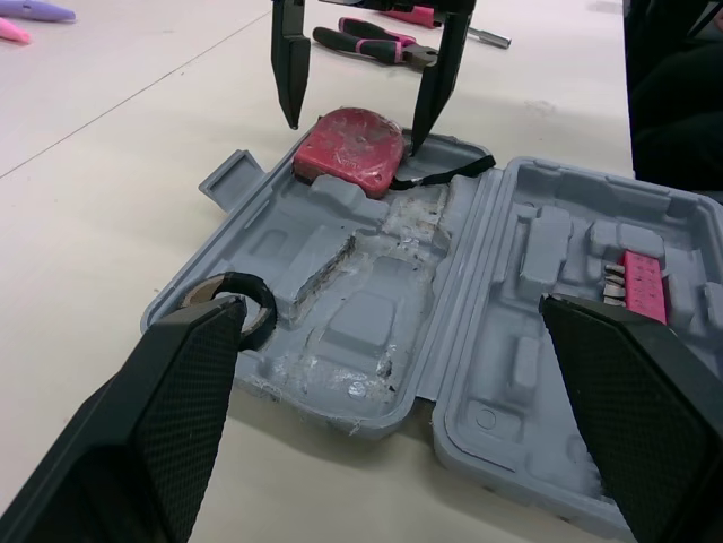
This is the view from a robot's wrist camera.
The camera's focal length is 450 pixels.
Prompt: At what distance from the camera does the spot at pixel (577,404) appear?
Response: About 0.088 metres.

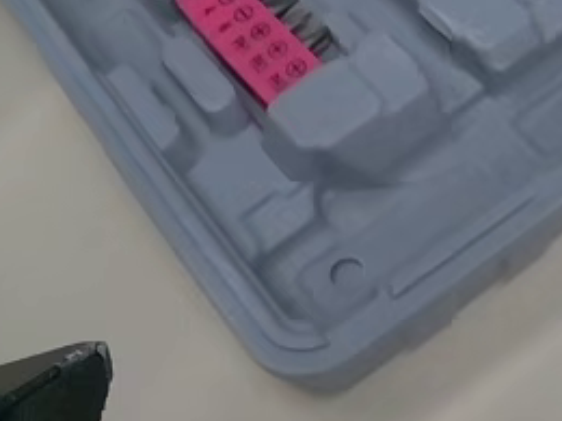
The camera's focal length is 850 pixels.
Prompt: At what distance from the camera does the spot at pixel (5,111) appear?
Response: About 0.240 metres.

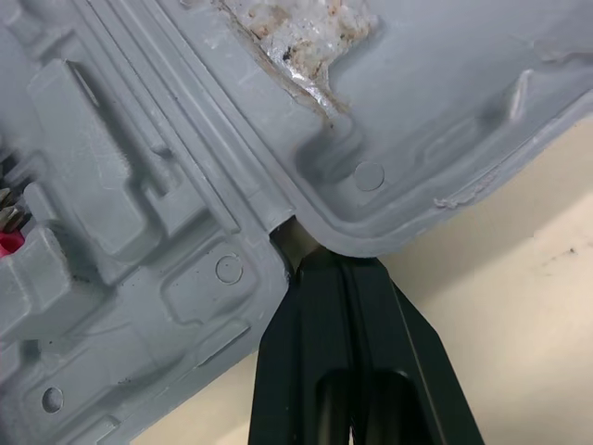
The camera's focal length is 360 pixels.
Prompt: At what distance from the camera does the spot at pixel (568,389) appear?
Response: About 0.085 metres.

